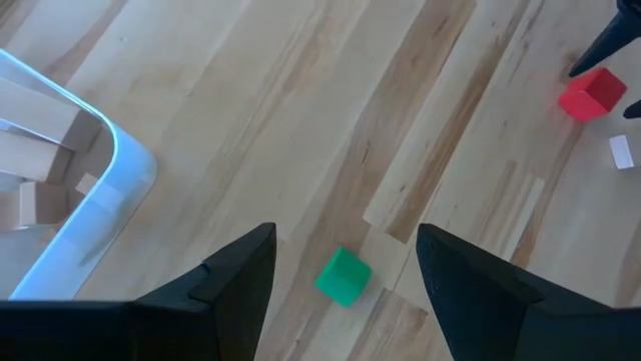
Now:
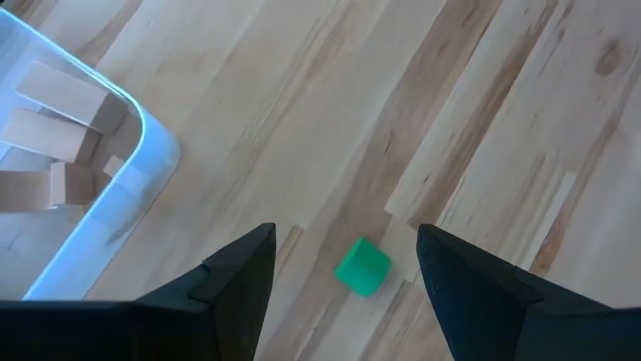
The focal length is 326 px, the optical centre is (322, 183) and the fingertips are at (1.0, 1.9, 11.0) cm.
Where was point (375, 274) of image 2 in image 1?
[356, 284]
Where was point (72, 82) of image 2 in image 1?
[41, 99]
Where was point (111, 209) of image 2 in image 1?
[85, 227]
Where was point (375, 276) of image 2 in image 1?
[355, 285]
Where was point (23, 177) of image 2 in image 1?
out of view
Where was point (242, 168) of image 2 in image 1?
[221, 182]
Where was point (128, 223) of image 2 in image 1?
[103, 241]
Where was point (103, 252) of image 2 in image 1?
[77, 272]
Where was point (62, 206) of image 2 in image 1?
[32, 226]
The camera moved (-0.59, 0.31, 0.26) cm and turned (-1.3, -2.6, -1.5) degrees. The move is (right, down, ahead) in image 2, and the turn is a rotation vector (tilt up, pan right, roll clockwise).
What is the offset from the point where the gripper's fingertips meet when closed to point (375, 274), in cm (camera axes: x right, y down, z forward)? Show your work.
Match in image 1: (356, 284)
Lens distortion: small
Without the rotation = (356, 284) rotated by (1.3, 2.6, 1.5) degrees = (368, 278)
Parallax in x = 368 − 375 = -7 px, too small to triangulate
Estimated depth ≈ 25.1 cm
Right of the camera = (x − centre x) × depth ÷ focal length = (375 − 322) × 25.1 ÷ 326 = 4.1 cm
Down from the camera = (y − centre y) × depth ÷ focal length = (274 − 183) × 25.1 ÷ 326 = 7.0 cm
From the fingertips = (right, down, depth) − fingertips = (4.1, 7.0, 25.1) − (1.0, 1.9, 11.0) = (3.1, 5.1, 14.1) cm
Would closing now pinch that exact spot? no
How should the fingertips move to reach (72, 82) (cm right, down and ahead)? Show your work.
Match in image 1: (41, 99)
Lens distortion: small
Without the rotation = (41, 99) rotated by (1.3, 2.6, 1.5) degrees = (66, 87)
Parallax in x = 66 − 72 = -6 px, too small to triangulate
Estimated depth ≈ 23.7 cm
Right of the camera ≈ -18.5 cm
Down from the camera ≈ -7.4 cm
From the fingertips = (right, down, depth) − fingertips = (-18.5, -7.4, 23.7) − (1.0, 1.9, 11.0) = (-19.5, -9.3, 12.7) cm
Would closing now pinch that exact spot? no
